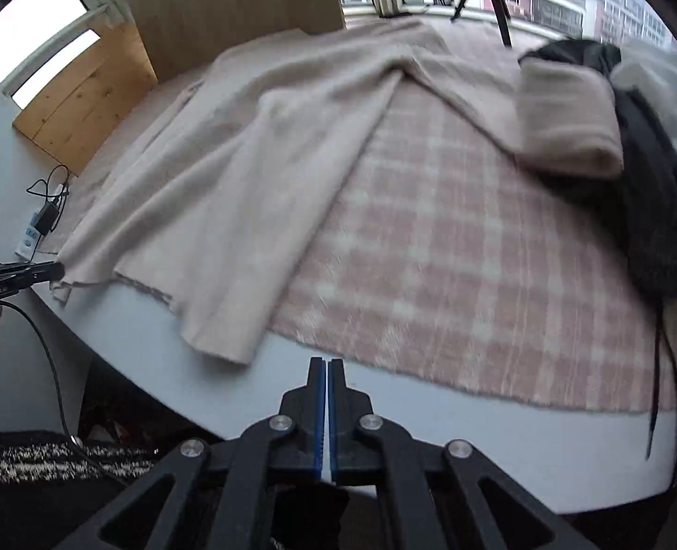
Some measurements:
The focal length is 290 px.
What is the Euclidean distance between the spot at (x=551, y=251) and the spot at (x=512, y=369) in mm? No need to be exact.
90 millimeters.
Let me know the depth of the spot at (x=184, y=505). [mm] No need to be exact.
39 millimeters.
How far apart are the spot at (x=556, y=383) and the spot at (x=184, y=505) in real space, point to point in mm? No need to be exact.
182 millimeters.
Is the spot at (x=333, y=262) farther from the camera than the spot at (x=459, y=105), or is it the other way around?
The spot at (x=459, y=105).
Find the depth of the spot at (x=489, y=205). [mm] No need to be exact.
188 millimeters.
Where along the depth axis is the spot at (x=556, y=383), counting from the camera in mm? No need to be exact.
123 millimeters.
